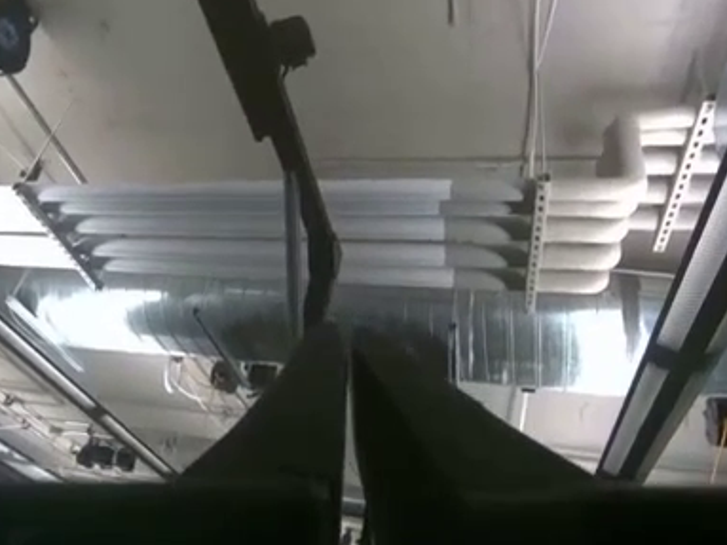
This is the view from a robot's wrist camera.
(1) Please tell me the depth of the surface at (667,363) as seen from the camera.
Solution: I'd estimate 2185 millimeters.
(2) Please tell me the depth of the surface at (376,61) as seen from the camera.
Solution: I'd estimate 2327 millimeters.
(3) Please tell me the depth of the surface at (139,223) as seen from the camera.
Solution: I'd estimate 2883 millimeters.
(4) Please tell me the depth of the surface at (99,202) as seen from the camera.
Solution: I'd estimate 2843 millimeters.
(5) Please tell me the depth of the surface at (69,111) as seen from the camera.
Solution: I'd estimate 2789 millimeters.
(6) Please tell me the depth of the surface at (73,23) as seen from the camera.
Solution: I'd estimate 2408 millimeters.
